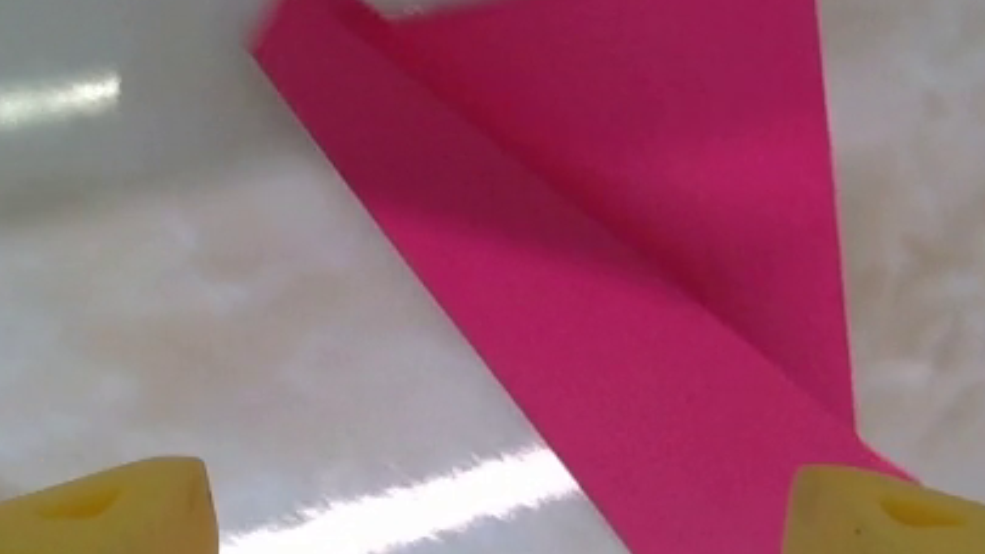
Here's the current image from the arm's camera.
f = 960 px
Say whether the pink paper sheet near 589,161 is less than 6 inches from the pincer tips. Yes
